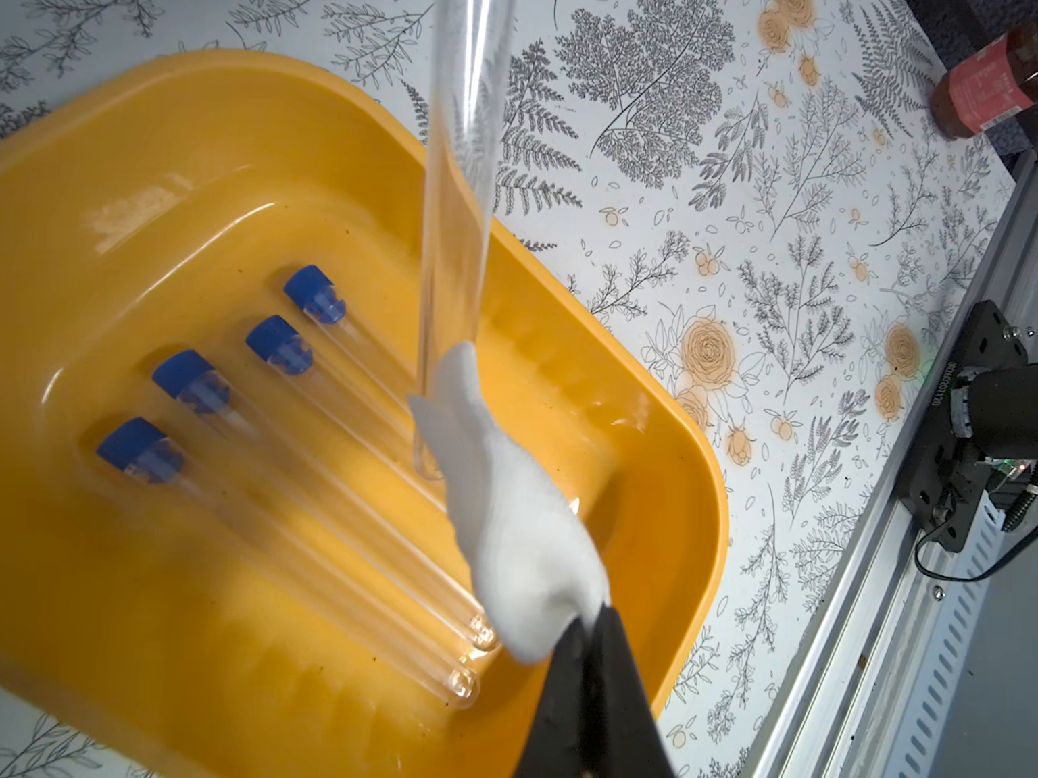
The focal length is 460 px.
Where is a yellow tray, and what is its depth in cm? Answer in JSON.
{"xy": [120, 233], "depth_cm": 14.7}
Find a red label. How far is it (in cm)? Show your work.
Location: (990, 98)
Endpoints: (971, 56), (1004, 118)
Size in pixels = √((1004 - 971)² + (118 - 56)²) = 70 px
Actual size ≈ 5.4 cm
Distance = focal length × actual size / size in pixels = 460 × 5.4 / 70 = 35.5 cm
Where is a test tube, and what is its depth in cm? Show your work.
Location: (138, 450)
Endpoints: (113, 431), (476, 691)
Size in pixels = √((476 - 113)² + (691 - 431)²) = 447 px
Actual size ≈ 15.9 cm
Distance = focal length × actual size / size in pixels = 460 × 15.9 / 447 = 16.4 cm
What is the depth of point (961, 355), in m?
0.364
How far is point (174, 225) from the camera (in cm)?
16.3
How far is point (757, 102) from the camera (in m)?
0.317
